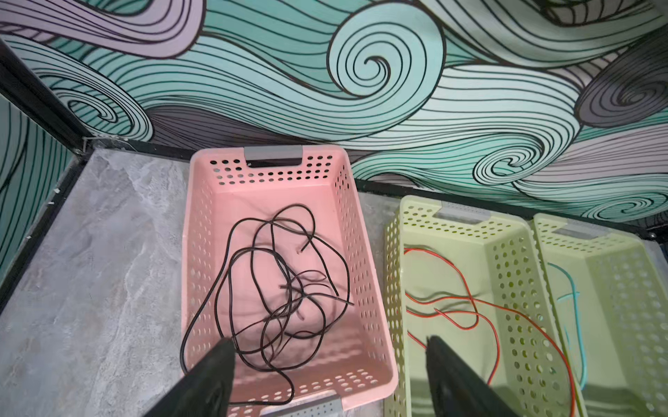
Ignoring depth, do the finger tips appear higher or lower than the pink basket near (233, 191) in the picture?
lower
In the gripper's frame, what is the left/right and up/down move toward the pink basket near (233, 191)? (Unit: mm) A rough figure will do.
left: 149; down: 50
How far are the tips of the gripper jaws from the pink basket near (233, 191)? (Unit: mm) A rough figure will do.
331
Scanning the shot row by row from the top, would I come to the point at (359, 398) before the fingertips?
no
